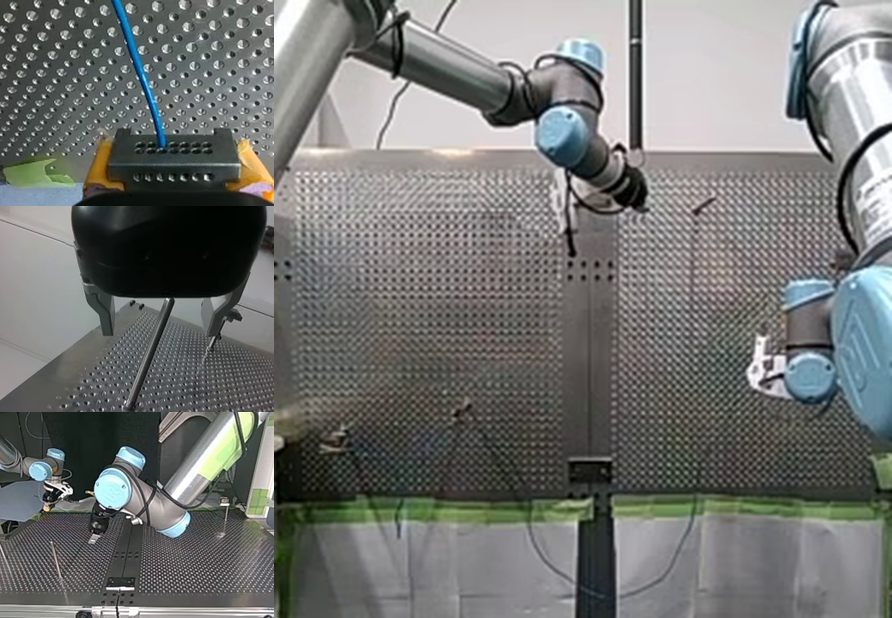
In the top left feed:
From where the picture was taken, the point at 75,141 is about 41.6 centimetres away.
